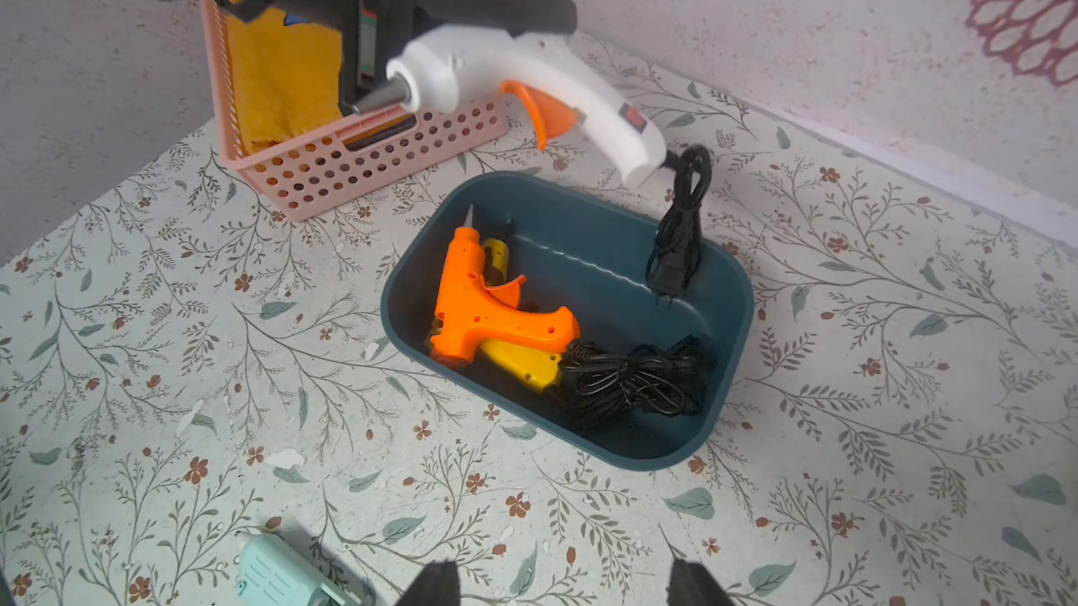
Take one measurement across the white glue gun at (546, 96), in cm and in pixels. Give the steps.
Actual span ≈ 12.2 cm
Opposite edges: (397, 56), (656, 127)
Span in the image = √((656 − 397)² + (127 − 56)²) = 269 px
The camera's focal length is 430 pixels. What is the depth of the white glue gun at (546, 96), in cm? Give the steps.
Distance from the camera = focal length × actual span ÷ span in the image = 430 × 12.2 ÷ 269 = 19.5 cm
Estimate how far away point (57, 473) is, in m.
0.349
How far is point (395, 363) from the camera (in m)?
0.367
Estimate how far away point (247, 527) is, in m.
0.319
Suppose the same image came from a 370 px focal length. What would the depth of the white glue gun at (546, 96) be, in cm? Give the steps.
Distance from the camera = focal length × actual span ÷ span in the image = 370 × 12.2 ÷ 269 = 16.8 cm
